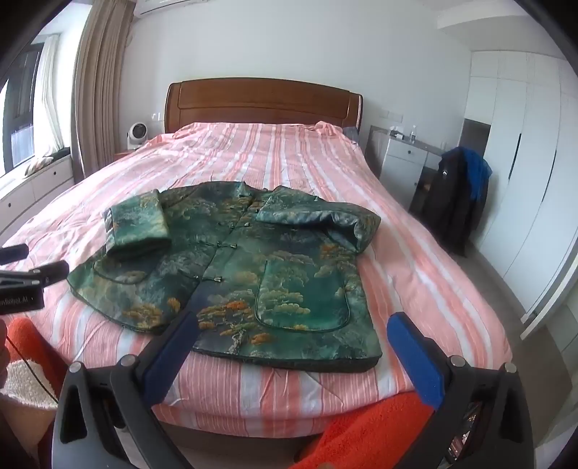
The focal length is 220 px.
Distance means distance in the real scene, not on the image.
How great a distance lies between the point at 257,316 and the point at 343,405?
0.172 meters

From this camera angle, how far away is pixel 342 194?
835mm

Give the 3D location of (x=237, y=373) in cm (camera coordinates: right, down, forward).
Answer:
(-6.8, 15.8, 24.5)

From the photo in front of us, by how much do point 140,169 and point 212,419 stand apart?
1.089m

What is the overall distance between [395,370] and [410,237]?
444 mm

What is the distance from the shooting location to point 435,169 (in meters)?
1.742

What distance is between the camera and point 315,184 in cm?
89.6

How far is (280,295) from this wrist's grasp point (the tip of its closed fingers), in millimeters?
203

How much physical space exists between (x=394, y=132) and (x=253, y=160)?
1.584m

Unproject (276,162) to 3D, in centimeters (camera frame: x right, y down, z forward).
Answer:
(-8.2, -46.1, 114.5)

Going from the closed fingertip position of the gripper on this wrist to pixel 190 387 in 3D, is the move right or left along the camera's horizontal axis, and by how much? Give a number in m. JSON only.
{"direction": "left", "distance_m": 0.128}

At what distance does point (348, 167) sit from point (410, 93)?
5.355ft

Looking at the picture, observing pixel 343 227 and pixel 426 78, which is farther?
pixel 426 78

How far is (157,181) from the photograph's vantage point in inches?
29.50

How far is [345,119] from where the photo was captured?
1847 mm

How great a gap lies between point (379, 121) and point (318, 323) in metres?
2.387

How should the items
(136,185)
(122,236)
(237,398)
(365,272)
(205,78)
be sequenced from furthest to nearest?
(205,78)
(136,185)
(365,272)
(122,236)
(237,398)

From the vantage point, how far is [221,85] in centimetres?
160.2

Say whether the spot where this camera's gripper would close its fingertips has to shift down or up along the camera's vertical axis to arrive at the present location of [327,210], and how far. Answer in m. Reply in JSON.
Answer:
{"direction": "up", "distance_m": 0.118}

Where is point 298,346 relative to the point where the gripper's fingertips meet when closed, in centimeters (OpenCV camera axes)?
(0.7, 8.7, 13.2)

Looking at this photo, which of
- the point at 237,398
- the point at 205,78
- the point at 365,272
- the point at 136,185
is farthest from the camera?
the point at 205,78

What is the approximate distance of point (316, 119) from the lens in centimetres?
181.4

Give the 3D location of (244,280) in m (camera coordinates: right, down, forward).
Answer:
(-0.076, 0.052, 0.353)

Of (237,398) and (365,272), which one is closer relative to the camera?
(237,398)

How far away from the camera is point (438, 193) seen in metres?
1.538

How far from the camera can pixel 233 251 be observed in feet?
1.339
